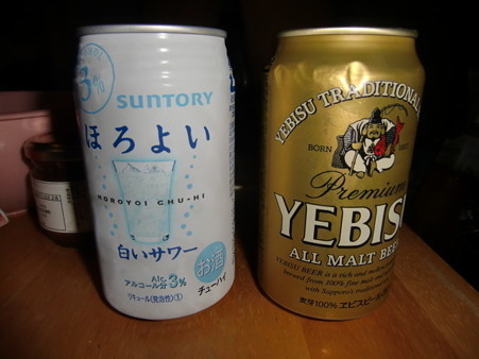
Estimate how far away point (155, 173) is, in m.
0.123
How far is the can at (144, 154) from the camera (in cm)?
15.6
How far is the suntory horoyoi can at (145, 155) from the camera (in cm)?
15.6
